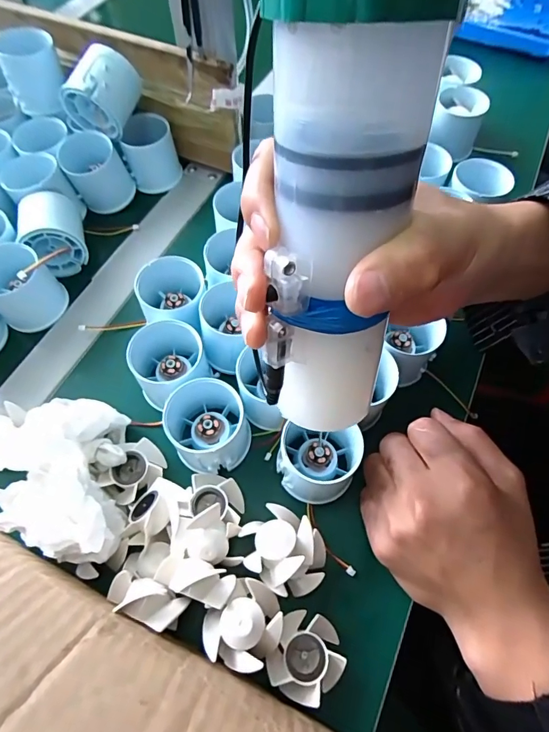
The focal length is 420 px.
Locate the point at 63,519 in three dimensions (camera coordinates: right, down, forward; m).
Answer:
(-0.116, 0.085, 0.232)

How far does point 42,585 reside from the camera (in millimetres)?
213

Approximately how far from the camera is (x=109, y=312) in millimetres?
382

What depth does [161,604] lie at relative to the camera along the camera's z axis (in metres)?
0.234

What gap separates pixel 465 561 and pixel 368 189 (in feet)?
0.682

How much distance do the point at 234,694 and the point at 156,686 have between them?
0.127 feet

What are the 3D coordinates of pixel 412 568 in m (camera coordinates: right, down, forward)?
(0.082, 0.120, 0.250)

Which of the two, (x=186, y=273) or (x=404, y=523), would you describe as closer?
(x=404, y=523)

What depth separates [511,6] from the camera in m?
0.636

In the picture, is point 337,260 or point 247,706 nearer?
point 337,260

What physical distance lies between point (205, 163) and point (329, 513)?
0.365 metres

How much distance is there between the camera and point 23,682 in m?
0.170

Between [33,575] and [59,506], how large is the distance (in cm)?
3.5

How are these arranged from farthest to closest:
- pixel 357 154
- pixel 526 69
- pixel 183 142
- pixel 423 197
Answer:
pixel 526 69 → pixel 183 142 → pixel 423 197 → pixel 357 154

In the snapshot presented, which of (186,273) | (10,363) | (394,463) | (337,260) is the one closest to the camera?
(337,260)

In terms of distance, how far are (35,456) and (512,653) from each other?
297 mm

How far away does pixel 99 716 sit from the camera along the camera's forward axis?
0.168 meters

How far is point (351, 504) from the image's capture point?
293 mm

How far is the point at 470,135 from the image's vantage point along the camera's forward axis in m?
0.435

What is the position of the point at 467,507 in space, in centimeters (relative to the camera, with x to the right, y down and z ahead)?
(10.5, 7.7, 23.0)

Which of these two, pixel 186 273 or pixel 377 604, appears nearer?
pixel 377 604

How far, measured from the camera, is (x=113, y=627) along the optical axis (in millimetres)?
207

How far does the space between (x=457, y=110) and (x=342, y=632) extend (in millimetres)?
485
